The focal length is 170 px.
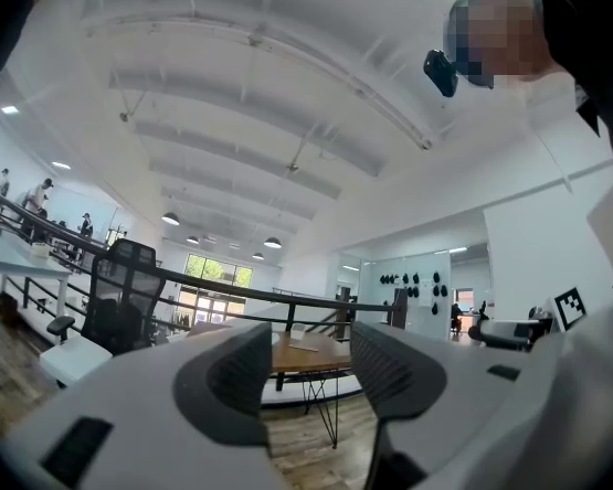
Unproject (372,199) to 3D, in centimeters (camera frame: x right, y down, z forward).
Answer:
(135.1, -93.8, 318.8)

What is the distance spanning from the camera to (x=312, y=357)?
0.819m

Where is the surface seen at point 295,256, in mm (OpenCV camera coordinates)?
(-422, 443, 6324)

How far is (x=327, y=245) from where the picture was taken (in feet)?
14.505

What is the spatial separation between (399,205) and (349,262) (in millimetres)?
3005

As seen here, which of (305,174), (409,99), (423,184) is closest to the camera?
(409,99)

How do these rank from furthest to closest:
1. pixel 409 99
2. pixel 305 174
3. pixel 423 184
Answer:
pixel 305 174, pixel 423 184, pixel 409 99

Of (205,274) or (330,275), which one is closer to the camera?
(330,275)

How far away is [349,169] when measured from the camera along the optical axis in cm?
341.3

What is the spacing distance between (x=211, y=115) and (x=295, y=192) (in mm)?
2869

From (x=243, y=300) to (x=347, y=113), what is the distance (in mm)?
8183

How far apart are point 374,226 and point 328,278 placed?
2.189 m

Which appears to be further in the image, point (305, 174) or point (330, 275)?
point (330, 275)

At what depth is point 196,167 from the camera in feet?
13.209

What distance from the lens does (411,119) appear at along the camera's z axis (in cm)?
176.8

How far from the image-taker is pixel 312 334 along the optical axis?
1303 millimetres

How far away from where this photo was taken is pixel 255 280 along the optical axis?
6883mm

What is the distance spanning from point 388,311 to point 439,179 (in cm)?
204.2

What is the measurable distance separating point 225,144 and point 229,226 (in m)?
4.077

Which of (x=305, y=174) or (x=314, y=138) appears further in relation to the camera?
(x=305, y=174)

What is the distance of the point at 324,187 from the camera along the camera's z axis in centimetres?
429.9

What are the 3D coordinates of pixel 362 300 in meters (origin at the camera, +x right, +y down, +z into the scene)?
(1.800, 1.804, 5.049)

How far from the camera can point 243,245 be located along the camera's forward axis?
6.956 meters
